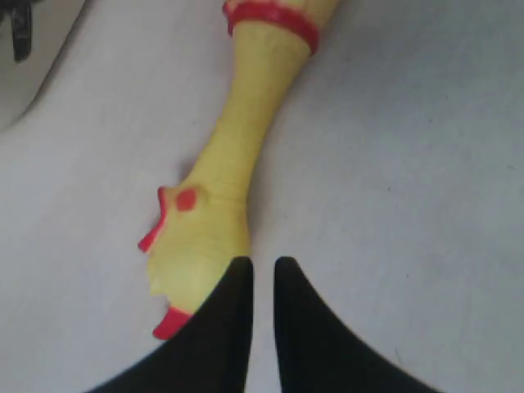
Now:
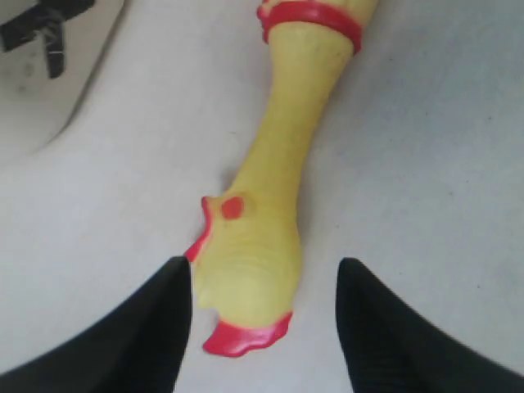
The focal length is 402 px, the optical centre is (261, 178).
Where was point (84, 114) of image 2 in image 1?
[45, 98]
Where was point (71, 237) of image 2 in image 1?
[29, 220]
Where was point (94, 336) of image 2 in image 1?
on the gripper
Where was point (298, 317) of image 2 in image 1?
hidden
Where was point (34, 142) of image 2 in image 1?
out of view
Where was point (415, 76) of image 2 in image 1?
[371, 78]
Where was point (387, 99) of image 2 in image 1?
[343, 99]
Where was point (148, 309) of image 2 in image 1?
on the gripper
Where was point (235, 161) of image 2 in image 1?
[194, 152]
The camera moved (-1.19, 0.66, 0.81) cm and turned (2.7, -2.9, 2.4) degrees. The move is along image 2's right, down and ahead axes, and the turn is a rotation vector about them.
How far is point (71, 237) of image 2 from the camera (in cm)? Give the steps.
Same point in image 1: (29, 220)
Lens distortion: small
With the camera's turn undone = (29, 220) rotated by (-2.7, 2.9, -2.4) degrees = (56, 247)
Disparity in x = 56 − 71 = -15 px
Pixels from centre = 56 − 261 = -205 px
Depth = (focal length × move right − pixels from centre × move ahead) / disparity = (402 × (-1.19) − (-205) × 0.81) / (-15) = (-478.38 − (-166.05)) / (-15) = -312.33 / (-15) = 20.8 cm
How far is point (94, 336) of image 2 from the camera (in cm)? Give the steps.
Same point in image 1: it moves with the camera, so can't triangulate
Estimated depth ≈ 7.6 cm
